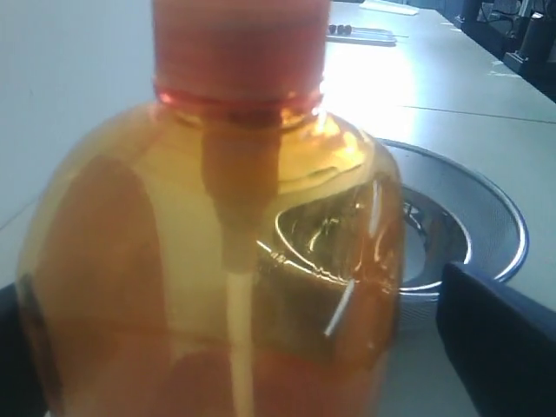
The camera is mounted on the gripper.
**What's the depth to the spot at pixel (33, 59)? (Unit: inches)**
roughly 15.7 in

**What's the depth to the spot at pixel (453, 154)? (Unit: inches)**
roughly 22.6 in

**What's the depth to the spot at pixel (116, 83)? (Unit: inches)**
roughly 21.3 in

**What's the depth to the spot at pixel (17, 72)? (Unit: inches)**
roughly 15.0 in

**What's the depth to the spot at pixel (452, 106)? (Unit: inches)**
roughly 29.3 in

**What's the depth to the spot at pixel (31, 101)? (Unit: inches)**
roughly 15.9 in

